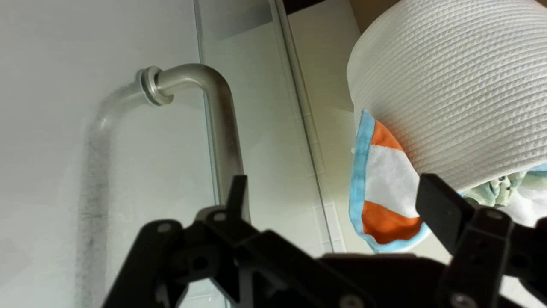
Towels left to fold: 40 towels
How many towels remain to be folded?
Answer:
There are 40 towels left to fold.
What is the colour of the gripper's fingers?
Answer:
The gripper's fingers are black.
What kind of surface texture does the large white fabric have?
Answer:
A waffle-like, ridged weave
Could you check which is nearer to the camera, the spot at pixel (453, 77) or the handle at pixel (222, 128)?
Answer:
The handle
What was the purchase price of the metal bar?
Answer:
The purchase price of the metal bar cannot be determined from the photo.
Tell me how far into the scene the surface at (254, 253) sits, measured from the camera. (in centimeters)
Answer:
8.9 centimetres
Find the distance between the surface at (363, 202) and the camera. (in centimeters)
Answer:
48.6 centimetres
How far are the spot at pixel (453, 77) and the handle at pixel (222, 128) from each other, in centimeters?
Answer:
36.3 centimetres
